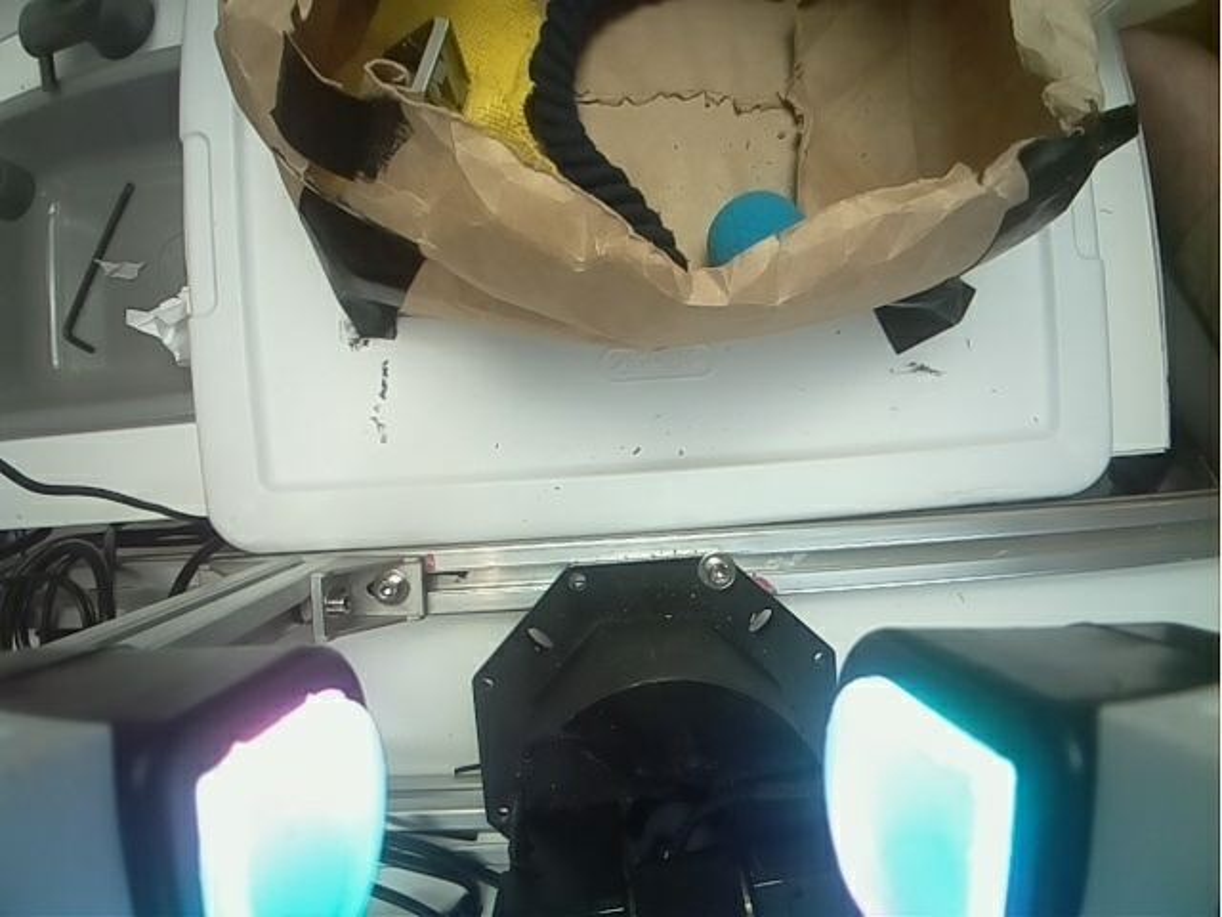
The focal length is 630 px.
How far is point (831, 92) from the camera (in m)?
0.271
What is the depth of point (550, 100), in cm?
27.5
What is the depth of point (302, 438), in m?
0.287
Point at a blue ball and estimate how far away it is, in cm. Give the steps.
Location: (753, 218)
Edges: (707, 243), (788, 199)
Size in the image = √((788 − 707)² + (243 − 199)²) = 92 px
Actual size ≈ 3.7 cm
Distance = focal length × actual size ÷ size in the image = 630 × 3.7 ÷ 92 = 25.3 cm
